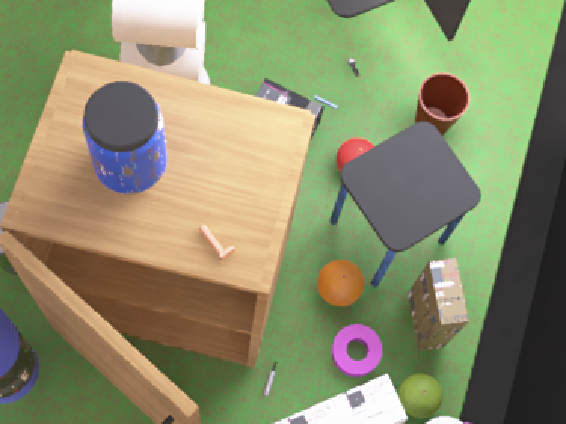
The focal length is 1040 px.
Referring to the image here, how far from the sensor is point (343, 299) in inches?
57.07

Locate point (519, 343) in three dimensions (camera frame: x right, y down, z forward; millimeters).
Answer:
(536, 298, 2339)

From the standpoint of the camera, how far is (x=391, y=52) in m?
1.634

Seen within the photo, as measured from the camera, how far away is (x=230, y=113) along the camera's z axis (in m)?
1.140

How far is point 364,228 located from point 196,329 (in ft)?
0.939

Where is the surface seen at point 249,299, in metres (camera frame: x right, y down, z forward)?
(-0.040, 0.106, 1.276)

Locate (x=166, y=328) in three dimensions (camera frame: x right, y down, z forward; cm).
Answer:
(-16.0, 16.0, 145.9)

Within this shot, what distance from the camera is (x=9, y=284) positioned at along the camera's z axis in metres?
1.478

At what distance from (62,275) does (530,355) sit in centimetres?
125.9

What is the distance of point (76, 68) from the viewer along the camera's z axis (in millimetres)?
1146

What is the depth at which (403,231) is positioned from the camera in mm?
1325

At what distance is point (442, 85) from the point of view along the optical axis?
154.4 cm

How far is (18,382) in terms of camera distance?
4.460 ft

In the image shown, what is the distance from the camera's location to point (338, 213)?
1486 mm

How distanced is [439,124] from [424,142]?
16.0 centimetres
